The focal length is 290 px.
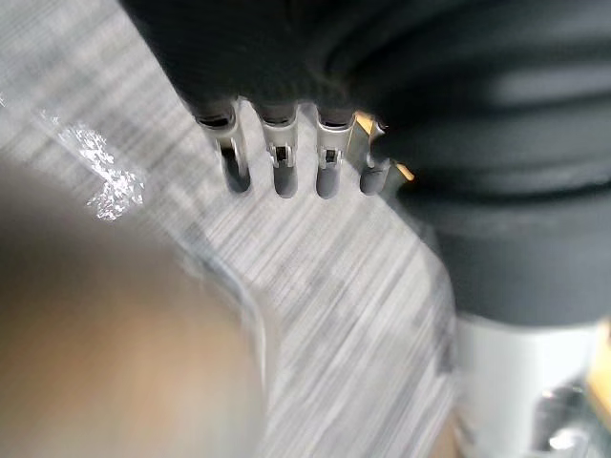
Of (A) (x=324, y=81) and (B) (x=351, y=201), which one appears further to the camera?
(B) (x=351, y=201)

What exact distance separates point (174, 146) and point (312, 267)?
14.45 inches

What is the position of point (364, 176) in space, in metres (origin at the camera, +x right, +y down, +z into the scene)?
(0.027, -0.033, 0.153)

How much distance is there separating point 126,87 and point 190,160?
6.38 inches

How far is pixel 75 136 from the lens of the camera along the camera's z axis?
0.479 m

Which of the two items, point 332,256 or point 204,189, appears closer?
point 204,189

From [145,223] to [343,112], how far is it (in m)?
0.511

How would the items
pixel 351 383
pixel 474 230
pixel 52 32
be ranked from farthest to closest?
1. pixel 351 383
2. pixel 52 32
3. pixel 474 230

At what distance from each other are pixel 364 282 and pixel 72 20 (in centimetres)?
75.4

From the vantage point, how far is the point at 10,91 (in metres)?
0.447

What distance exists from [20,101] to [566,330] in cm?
70.4

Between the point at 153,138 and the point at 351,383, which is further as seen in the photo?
the point at 351,383

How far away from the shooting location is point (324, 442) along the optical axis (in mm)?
628

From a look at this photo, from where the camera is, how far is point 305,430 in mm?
613

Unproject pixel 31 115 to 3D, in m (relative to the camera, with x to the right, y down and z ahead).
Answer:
(-0.457, -0.200, 0.457)

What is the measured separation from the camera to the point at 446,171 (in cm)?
5.6

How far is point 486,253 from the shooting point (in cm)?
6.7

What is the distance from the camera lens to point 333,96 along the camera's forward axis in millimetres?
72

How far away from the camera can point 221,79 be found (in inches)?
2.95

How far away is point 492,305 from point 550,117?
0.056 m

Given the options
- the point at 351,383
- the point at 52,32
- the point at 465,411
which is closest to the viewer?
the point at 465,411

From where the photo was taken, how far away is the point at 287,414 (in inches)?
23.59

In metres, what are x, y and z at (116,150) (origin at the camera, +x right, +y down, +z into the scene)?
(-0.346, -0.156, 0.502)
